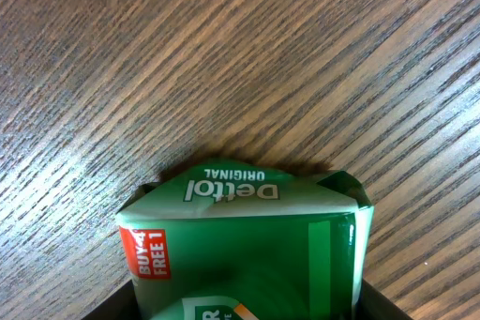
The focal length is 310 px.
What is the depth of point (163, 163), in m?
0.084
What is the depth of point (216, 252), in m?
0.062
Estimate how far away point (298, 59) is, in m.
0.075
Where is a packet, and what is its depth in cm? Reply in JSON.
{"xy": [244, 235], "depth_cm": 6.1}
